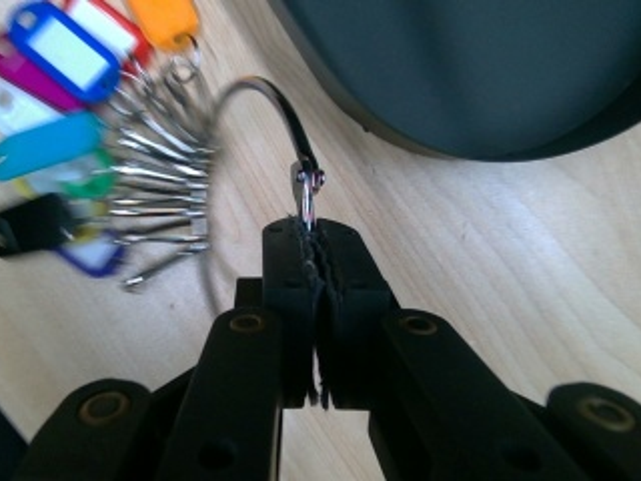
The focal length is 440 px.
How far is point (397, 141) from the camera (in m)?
0.163
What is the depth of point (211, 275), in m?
0.189
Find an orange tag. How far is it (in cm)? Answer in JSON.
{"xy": [173, 35], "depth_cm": 16.5}
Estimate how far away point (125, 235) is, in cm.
18.5
